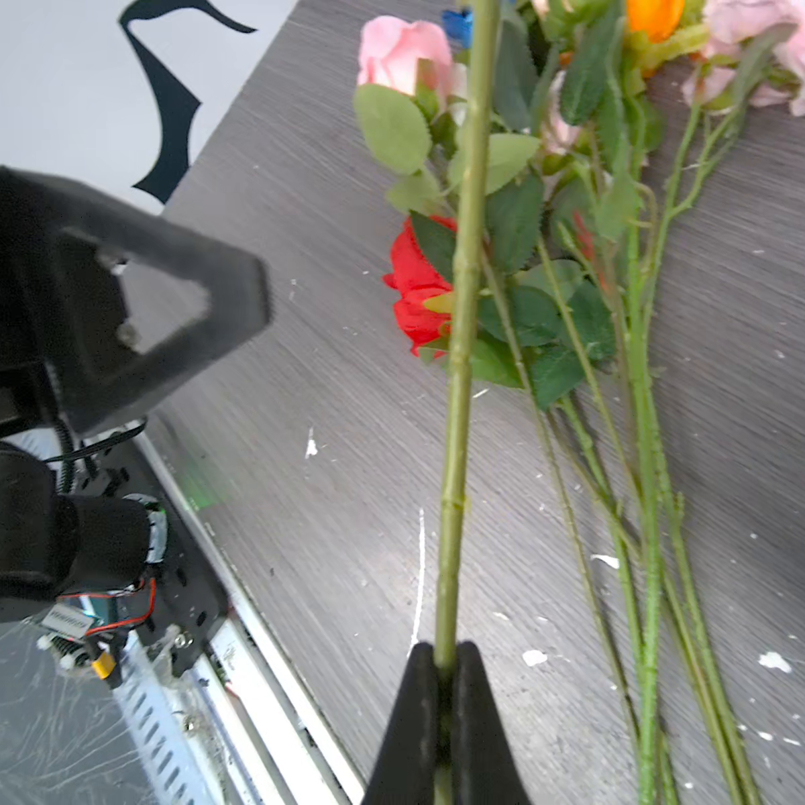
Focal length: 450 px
Query: The leaf at (x=389, y=119) width?
Result: 1.4 inches
Query: How far back from the lens is the leaf at (x=389, y=119)?
Result: 10.1 inches
